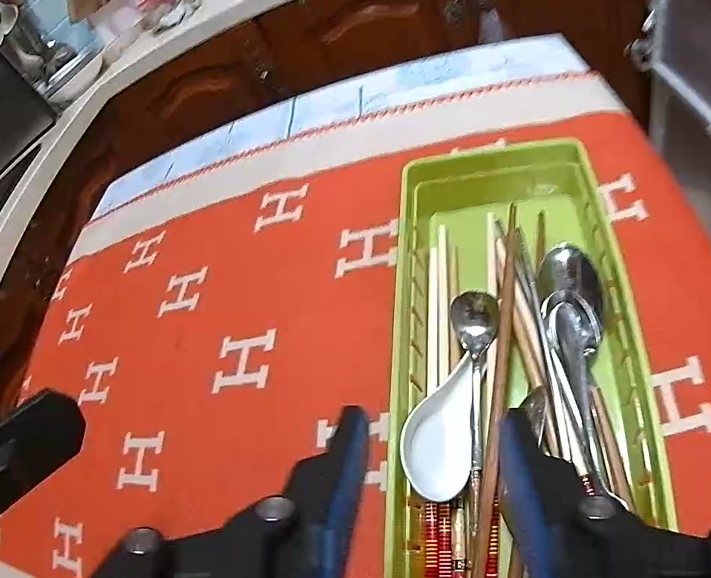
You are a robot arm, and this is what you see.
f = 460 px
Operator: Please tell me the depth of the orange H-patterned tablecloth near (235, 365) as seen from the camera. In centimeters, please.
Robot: Its depth is about 31 cm.
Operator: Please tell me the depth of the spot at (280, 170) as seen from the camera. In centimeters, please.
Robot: Its depth is about 43 cm.
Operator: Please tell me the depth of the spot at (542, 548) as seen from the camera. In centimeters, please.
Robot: Its depth is about 7 cm.
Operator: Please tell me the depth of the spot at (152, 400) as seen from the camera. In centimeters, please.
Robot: Its depth is about 32 cm.
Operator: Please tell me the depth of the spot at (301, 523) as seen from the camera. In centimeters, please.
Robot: Its depth is about 8 cm.
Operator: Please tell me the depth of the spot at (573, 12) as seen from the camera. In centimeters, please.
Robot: Its depth is about 67 cm.
